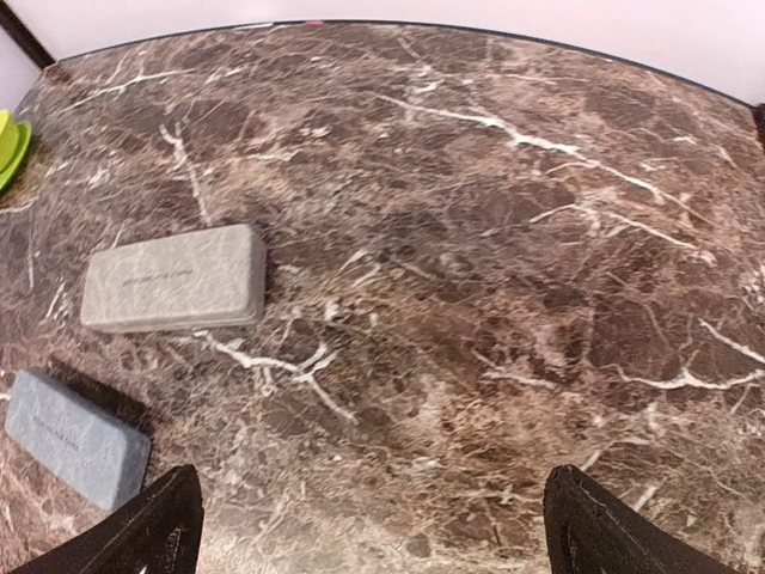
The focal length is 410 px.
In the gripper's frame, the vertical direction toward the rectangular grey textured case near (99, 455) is down.
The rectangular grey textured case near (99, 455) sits 25.1 cm from the gripper's fingertips.
